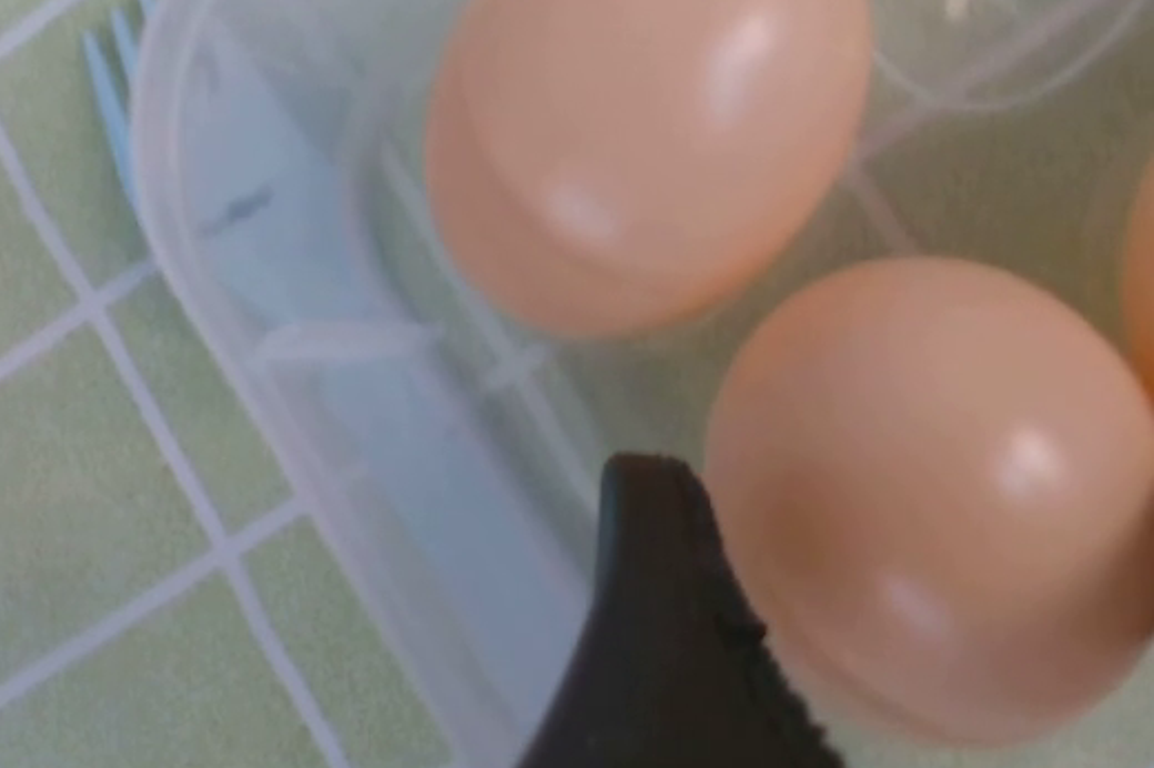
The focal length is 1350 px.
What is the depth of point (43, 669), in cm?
20.2
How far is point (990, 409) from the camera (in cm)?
12.3
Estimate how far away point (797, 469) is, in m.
0.129
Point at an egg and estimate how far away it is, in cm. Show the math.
Location: (928, 442)
Edges: (929, 258), (929, 740)
Apparent span = 740 - 258 = 482 px
Actual span ≈ 4.7 cm
Depth = focal length · actual span / apparent span = 1350 · 4.7 / 482 = 13.2 cm
